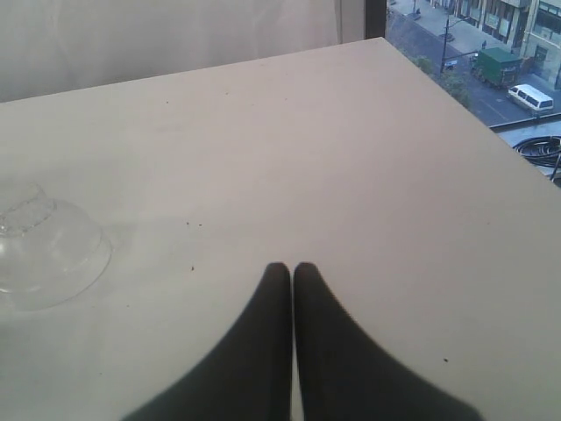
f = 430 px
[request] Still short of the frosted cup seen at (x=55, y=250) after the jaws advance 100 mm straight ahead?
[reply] yes
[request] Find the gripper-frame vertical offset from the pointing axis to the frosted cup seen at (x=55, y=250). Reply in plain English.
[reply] The gripper's vertical error to the frosted cup seen at (x=55, y=250), expressed in its own frame, is 89 mm down.
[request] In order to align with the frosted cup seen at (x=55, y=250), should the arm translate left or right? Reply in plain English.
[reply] To center on the frosted cup seen at (x=55, y=250), the arm must translate left.
